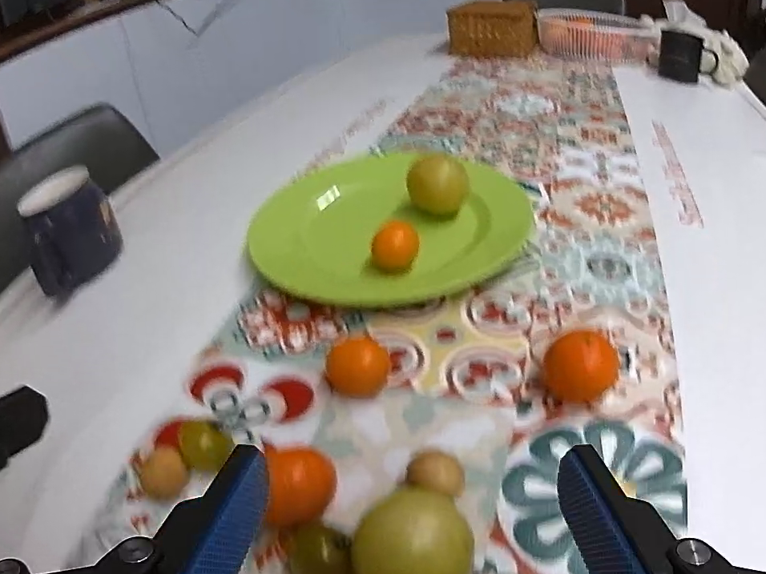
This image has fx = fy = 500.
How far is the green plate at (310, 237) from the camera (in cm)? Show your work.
Physical size ~ 21.2 cm
Edges: (247, 246), (532, 214)
Size in the image = sqrt((532 - 247)**2 + (246 - 214)**2) = 287 px
Distance from the camera = focal length * physical size / size in the image = 500 * 21.2 / 287 = 36.9 cm
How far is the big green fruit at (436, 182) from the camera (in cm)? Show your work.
Physical size ~ 4.7 cm
Edges: (410, 169), (466, 197)
Size in the image = sqrt((466 - 410)**2 + (197 - 169)**2) = 63 px
Distance from the camera = focal length * physical size / size in the image = 500 * 4.7 / 63 = 37.3 cm
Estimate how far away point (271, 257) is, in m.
0.342
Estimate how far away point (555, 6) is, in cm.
113.1
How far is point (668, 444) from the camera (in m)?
0.223
